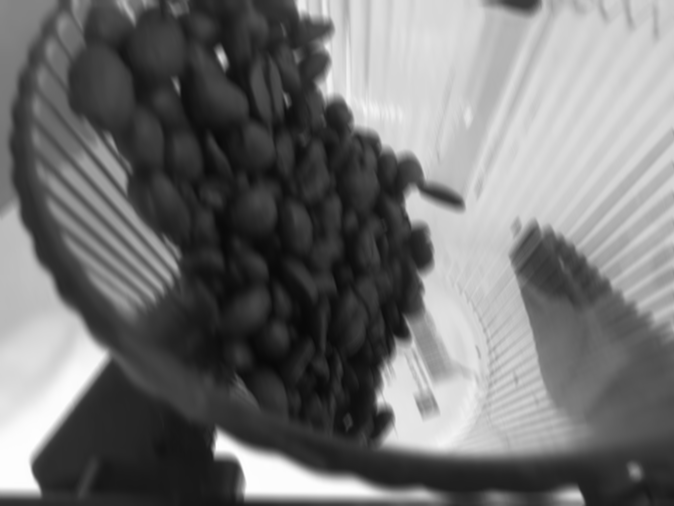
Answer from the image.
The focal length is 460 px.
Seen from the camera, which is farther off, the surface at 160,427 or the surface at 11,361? The surface at 11,361.
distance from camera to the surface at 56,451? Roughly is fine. Approximately 7 cm.
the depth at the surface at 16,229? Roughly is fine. Approximately 18 cm.
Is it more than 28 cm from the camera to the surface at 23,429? No.
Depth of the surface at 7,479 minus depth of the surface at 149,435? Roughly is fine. Approximately 14 cm.
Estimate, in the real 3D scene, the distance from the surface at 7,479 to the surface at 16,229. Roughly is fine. Approximately 12 cm.
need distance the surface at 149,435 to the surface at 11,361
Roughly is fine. Approximately 16 cm.
